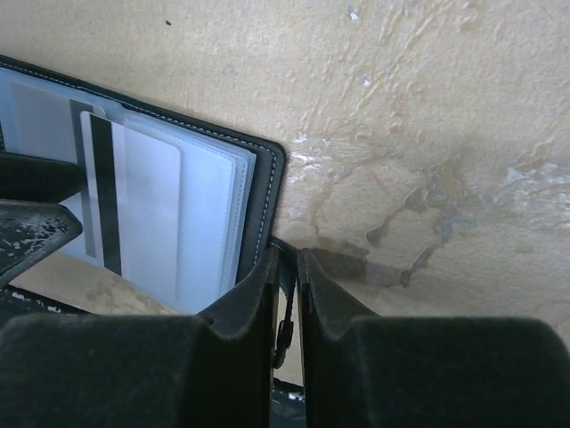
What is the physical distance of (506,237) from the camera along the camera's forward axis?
11.8 cm

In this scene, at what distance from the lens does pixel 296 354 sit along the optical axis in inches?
7.21

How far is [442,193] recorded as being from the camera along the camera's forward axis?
0.393ft

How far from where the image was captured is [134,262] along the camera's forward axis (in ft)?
0.590

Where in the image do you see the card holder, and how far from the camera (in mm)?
[264,178], 139 mm

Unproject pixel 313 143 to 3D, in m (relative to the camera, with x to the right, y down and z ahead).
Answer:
(0.008, -0.028, 0.129)

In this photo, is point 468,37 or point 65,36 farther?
point 65,36

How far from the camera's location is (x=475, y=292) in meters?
0.131

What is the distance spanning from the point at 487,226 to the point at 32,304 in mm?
306

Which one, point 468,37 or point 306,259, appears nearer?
point 468,37

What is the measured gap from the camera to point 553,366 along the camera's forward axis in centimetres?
3.2

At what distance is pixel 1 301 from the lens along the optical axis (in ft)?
0.912

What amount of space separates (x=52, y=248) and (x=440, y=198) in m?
0.142

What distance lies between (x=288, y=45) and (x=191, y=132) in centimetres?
5.0

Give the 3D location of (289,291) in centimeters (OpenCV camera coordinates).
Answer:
(-0.1, 3.3, 16.2)

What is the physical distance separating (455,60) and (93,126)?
0.145 metres

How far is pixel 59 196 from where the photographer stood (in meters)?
0.166

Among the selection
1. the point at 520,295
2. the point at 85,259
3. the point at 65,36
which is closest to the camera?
the point at 520,295
